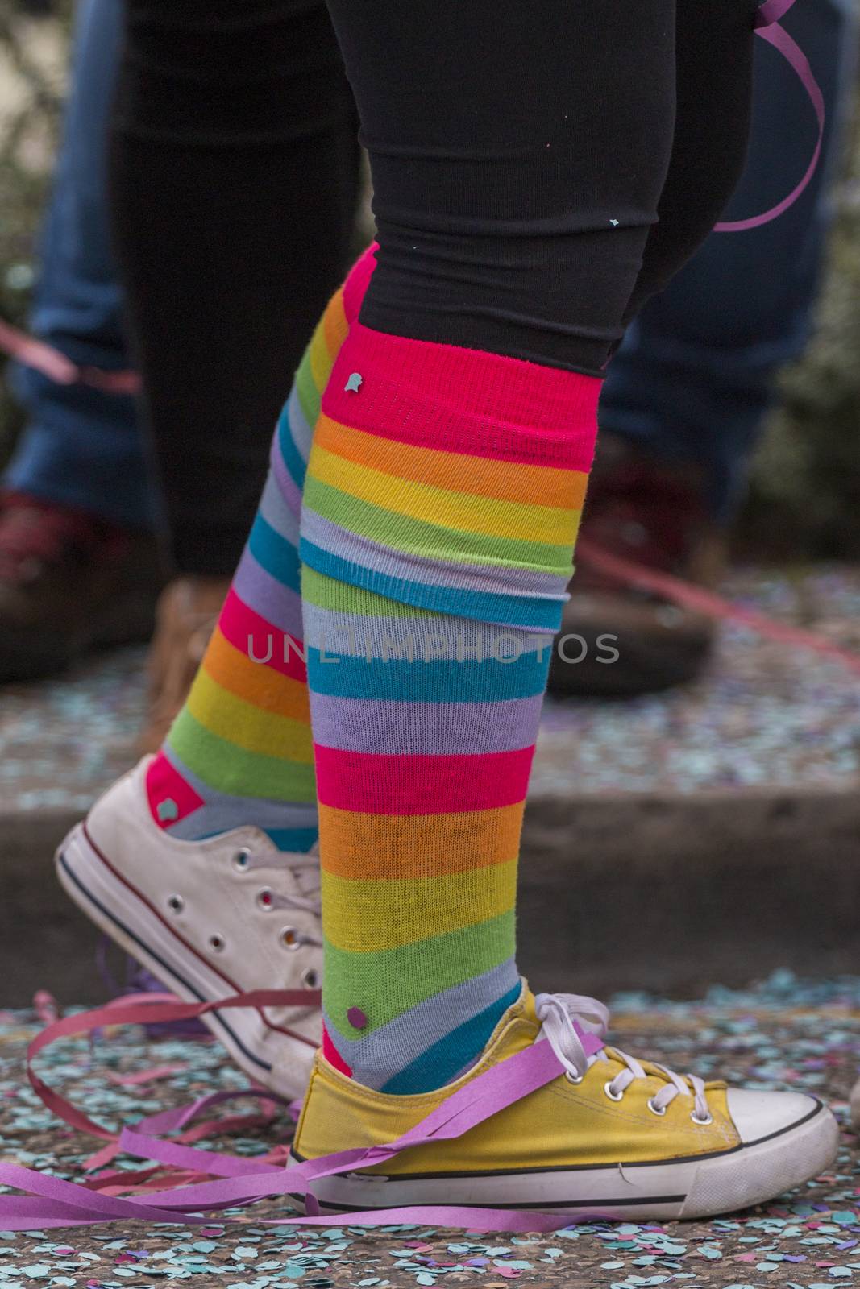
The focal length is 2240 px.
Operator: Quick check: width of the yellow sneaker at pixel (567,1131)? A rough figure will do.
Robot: 110 millimetres
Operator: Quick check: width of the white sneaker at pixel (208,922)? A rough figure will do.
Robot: 96 millimetres
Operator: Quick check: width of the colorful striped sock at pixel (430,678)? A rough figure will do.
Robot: 108 millimetres
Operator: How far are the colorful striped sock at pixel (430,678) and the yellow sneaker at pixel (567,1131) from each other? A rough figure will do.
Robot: 233 millimetres
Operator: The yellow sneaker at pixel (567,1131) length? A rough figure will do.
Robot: 258 millimetres
